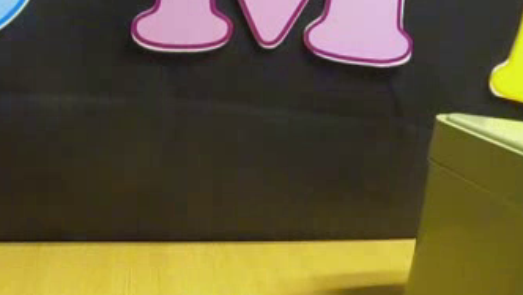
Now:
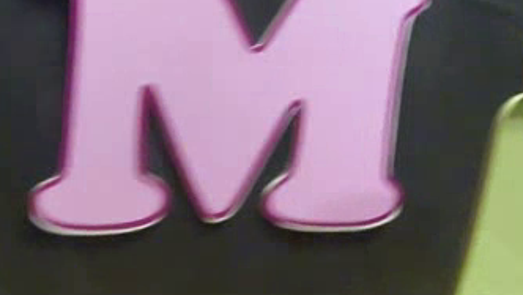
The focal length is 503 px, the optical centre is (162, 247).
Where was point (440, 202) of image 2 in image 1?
[444, 57]
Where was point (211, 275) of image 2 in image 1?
[265, 93]
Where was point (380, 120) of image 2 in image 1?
out of view
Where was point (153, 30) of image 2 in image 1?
out of view
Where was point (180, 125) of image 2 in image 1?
out of view
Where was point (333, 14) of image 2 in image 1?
out of view
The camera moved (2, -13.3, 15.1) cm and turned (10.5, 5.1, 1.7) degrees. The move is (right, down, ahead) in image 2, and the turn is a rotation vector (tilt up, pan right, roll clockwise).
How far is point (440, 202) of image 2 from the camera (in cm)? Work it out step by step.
Match in image 1: (444, 57)
Lens distortion: too large to triangulate
Depth by eye ≈ 47.3 cm
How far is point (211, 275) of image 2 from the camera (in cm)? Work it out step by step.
Match in image 1: (265, 93)
Lens distortion: too large to triangulate
Depth by eye ≈ 47.9 cm
